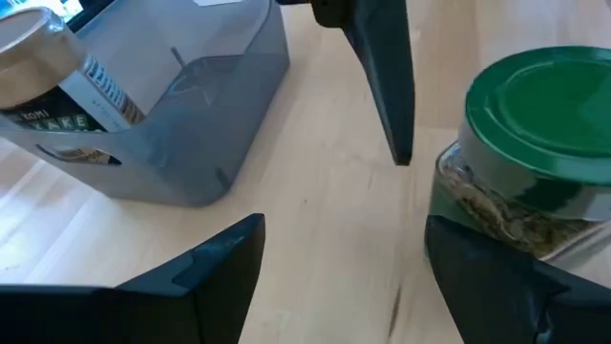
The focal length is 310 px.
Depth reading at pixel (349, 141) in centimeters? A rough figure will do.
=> about 22 centimetres
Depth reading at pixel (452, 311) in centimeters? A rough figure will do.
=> about 9 centimetres
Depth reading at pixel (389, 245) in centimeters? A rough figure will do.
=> about 17 centimetres
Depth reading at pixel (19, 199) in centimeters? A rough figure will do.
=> about 26 centimetres
